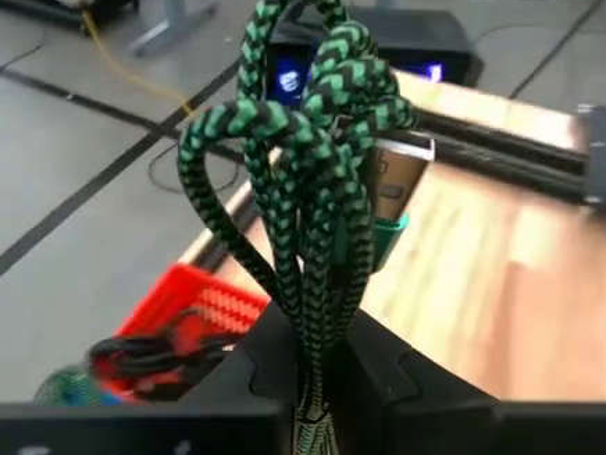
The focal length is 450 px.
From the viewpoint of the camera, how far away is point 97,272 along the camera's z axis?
1.451m

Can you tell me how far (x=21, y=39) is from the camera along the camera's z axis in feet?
8.159

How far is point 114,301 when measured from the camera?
4.518ft

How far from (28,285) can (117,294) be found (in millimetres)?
302

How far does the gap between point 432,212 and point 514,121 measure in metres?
0.210

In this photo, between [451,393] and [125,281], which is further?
[125,281]

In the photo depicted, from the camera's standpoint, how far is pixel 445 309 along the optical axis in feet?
1.360

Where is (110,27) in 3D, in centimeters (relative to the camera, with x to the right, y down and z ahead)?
(-115.4, -119.8, 262.7)

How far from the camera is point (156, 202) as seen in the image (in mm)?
1679

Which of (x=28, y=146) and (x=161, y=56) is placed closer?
(x=28, y=146)

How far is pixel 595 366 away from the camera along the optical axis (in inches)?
15.08

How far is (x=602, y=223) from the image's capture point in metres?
0.496

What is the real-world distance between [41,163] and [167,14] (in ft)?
4.163

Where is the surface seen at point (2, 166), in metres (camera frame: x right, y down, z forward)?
(-1.250, -0.255, 1.775)

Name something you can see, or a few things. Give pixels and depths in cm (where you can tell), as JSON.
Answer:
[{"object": "red bin", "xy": [186, 324], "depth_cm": 34.6}, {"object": "coiled green cable", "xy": [309, 310]}, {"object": "bundled green braided USB cable", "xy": [302, 164]}, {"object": "silver plug", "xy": [398, 171]}]

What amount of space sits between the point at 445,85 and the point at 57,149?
1747mm

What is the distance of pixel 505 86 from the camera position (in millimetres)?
2376

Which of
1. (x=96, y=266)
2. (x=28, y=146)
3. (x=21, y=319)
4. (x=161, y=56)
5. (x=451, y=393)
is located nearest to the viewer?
(x=451, y=393)
